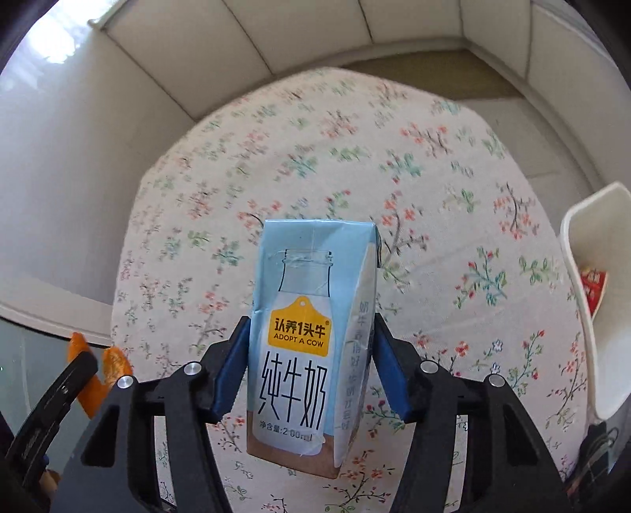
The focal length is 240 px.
the milk carton distance to camera (inches) = 3.7
